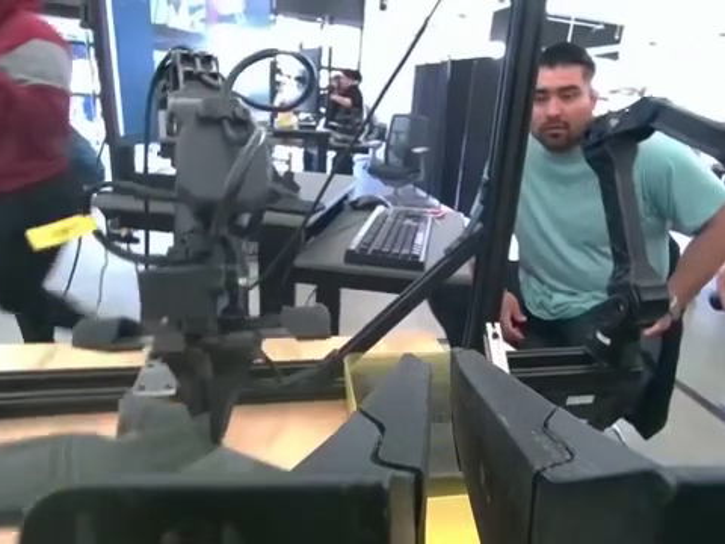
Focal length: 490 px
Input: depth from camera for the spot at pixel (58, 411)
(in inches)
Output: 22.9 inches
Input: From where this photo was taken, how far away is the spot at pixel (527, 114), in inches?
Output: 22.1 inches
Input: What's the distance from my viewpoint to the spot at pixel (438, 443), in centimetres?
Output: 49.3 centimetres
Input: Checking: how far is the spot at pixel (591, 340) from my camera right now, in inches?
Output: 30.2 inches
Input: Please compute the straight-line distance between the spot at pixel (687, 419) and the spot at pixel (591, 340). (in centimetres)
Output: 178.7 centimetres
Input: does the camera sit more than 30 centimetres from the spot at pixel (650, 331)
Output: yes
